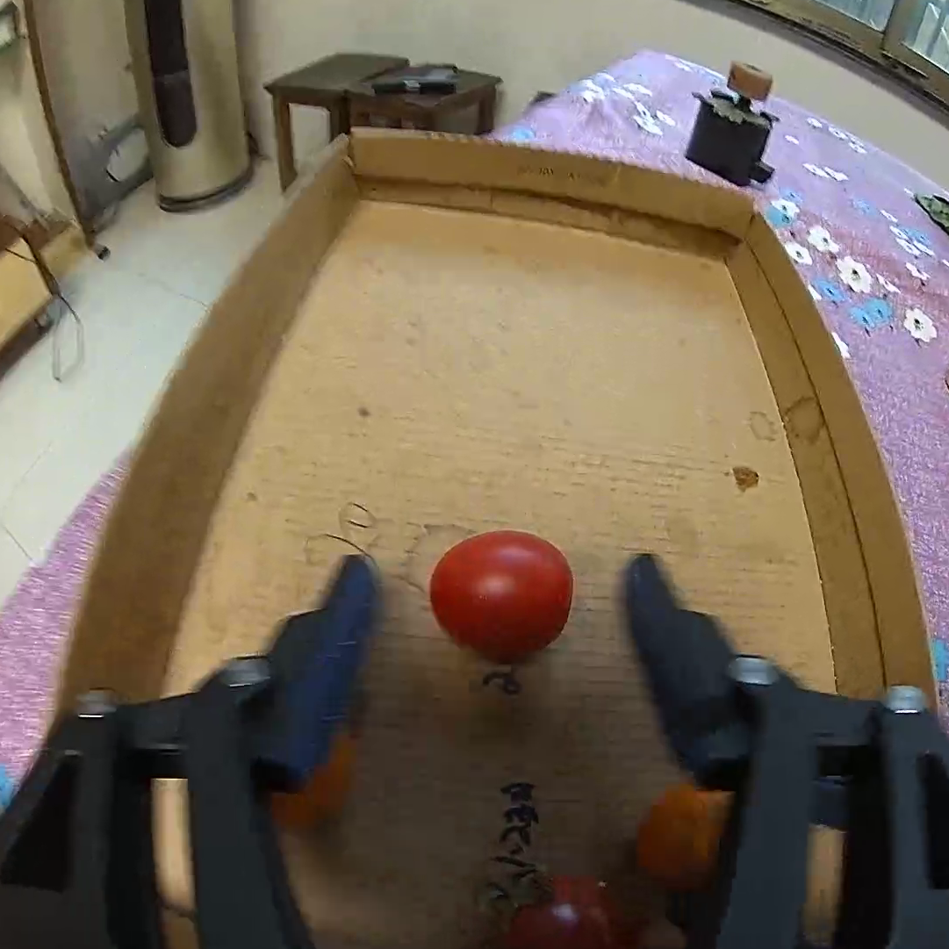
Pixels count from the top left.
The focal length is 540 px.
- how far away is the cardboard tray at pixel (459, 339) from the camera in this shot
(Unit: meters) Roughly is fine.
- I'd estimate 0.19 m.
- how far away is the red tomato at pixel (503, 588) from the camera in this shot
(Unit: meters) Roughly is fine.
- I'd estimate 0.11 m.
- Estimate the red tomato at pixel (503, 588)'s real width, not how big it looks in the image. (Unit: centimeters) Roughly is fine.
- My estimate is 3 cm.
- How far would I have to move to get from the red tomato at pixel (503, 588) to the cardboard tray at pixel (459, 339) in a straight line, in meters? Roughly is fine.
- Somewhere around 0.11 m.
